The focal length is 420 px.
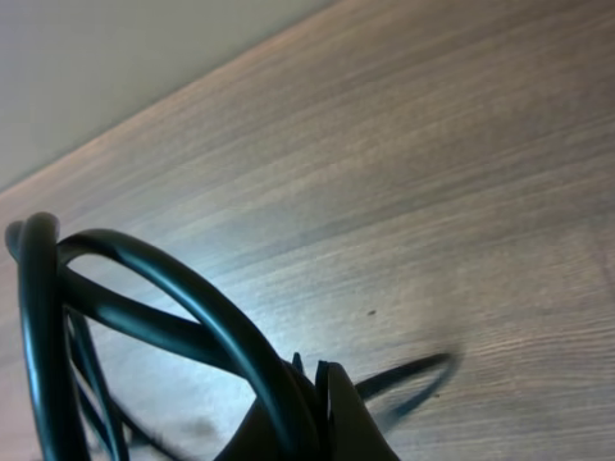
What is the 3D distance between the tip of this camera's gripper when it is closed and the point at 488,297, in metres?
0.245

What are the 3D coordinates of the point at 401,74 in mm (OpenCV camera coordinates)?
(84, -138, 366)

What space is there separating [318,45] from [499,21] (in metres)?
0.164

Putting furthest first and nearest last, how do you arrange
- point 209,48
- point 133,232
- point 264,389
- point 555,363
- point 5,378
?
point 5,378
point 133,232
point 209,48
point 555,363
point 264,389

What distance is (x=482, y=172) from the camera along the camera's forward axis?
32.1cm

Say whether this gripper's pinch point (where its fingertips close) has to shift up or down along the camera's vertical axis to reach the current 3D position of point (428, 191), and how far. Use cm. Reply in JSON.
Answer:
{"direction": "up", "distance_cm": 6.6}

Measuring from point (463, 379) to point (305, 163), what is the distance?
0.225m

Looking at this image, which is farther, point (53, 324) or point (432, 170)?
point (432, 170)

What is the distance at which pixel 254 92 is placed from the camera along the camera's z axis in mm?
432

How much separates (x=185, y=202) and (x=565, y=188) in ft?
1.142

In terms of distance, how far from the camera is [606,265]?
0.274 metres

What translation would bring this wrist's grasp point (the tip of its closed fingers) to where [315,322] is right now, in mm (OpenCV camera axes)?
(6, 43, 259)

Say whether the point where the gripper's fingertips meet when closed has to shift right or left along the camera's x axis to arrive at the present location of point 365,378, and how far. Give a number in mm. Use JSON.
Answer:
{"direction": "right", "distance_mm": 45}

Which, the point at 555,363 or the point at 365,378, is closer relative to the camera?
the point at 555,363

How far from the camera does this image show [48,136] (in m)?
0.511

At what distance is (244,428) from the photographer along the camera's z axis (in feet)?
0.208

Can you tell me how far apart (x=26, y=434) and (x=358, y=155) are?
484 mm

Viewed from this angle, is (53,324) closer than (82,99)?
Yes

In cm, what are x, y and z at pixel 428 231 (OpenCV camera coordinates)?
(9.6, 0.1, 32.9)

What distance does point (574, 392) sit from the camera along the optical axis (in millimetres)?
268

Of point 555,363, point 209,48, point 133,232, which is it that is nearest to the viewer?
point 555,363

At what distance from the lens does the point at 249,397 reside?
0.365 metres

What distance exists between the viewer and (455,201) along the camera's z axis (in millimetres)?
325

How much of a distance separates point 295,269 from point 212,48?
25.4 cm

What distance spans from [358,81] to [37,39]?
30.0 cm

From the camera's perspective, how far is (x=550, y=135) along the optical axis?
1.002ft

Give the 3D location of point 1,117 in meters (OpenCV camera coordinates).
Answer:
(-0.344, -0.128, 0.466)
